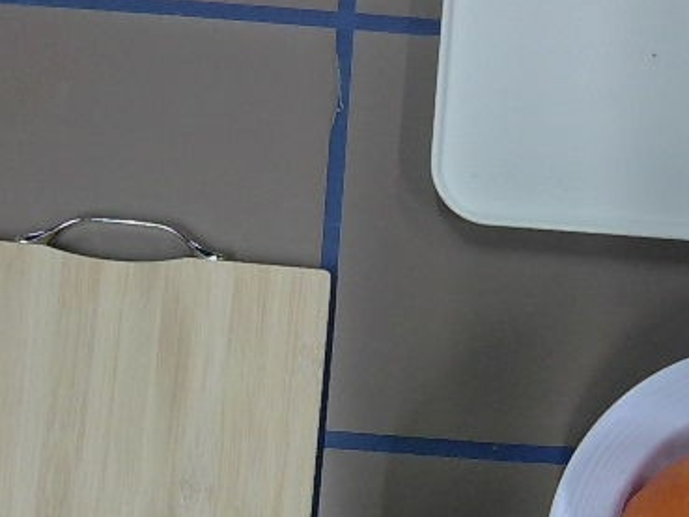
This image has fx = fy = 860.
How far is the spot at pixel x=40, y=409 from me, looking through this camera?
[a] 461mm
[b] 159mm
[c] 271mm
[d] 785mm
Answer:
[a] 461mm
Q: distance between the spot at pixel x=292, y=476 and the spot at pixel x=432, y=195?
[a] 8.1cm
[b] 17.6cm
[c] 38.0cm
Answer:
[b] 17.6cm
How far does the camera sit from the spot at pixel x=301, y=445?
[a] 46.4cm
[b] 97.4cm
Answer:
[a] 46.4cm
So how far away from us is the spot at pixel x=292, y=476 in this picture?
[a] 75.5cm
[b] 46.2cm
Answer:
[b] 46.2cm
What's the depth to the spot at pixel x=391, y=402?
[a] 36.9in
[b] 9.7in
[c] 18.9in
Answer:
[c] 18.9in
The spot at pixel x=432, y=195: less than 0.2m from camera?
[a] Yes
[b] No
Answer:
[b] No
